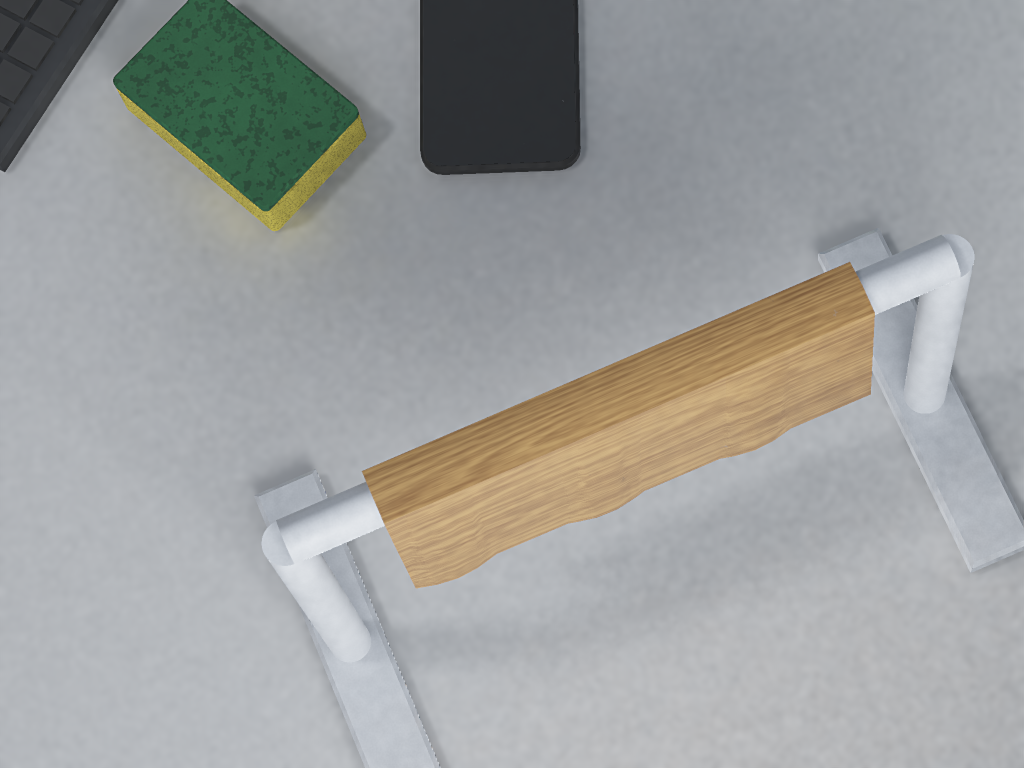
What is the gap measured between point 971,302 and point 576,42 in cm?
22.0

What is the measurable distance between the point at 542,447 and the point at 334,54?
0.344 m

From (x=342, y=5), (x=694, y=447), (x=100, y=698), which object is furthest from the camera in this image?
(x=342, y=5)

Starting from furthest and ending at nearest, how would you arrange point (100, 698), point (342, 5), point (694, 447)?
point (342, 5)
point (100, 698)
point (694, 447)

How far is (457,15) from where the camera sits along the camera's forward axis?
54.06 inches

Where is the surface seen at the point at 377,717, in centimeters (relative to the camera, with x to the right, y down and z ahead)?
(-5.9, 14.5, 127.5)

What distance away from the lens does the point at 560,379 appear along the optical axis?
4.349 feet

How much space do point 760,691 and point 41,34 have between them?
1.503ft

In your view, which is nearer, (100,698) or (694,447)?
(694,447)

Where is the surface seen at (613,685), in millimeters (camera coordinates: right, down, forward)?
(45, 132, 1283)

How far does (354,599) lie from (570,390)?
0.224 metres

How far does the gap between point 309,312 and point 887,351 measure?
264 mm

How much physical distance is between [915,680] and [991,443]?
11.3 cm

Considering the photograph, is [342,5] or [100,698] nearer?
[100,698]

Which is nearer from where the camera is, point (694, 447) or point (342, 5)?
point (694, 447)

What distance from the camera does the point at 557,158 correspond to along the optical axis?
4.423ft

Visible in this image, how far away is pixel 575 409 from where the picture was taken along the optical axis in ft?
3.627

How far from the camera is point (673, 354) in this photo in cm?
110.9

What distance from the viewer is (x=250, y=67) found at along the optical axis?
1.346 metres

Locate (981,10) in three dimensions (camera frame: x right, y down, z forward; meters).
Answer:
(0.218, -0.174, 1.361)

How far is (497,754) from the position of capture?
127.8 cm

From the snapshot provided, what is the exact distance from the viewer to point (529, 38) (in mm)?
1367

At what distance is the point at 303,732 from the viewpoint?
1.288 m
